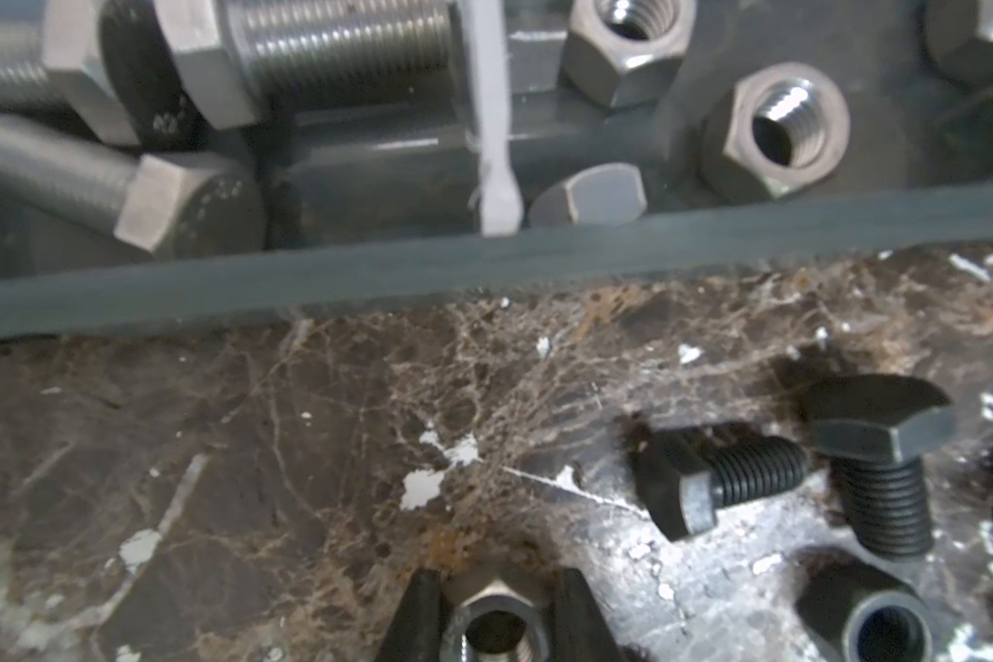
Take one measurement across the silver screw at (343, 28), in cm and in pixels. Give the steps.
Actual span ≈ 4.9 cm
Opposite edges: (170, 48), (448, 17)
Span in the image = √((448 − 170)² + (48 − 17)²) = 280 px
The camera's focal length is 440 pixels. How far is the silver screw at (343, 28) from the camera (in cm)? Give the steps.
Distance = focal length × actual span / span in the image = 440 × 4.9 / 280 = 7.7 cm
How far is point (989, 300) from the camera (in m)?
0.10
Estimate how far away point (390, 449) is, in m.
0.10
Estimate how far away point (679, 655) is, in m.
0.10
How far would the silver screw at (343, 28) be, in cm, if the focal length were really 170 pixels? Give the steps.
Distance = focal length × actual span / span in the image = 170 × 4.9 / 280 = 3.0 cm
